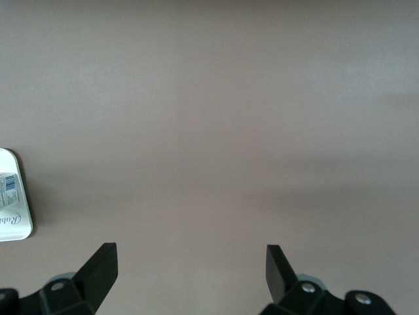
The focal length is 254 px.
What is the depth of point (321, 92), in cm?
53.7
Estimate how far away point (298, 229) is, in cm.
59.4
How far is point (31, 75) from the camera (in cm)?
53.9
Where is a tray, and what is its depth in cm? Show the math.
Position in the image: (14, 226)
Endpoints: (16, 157), (16, 240)
Span in the image = 240 - 157 = 83 px
Real span ≈ 19.9 cm
Depth = focal length · real span / span in the image = 254 · 19.9 / 83 = 60.9 cm
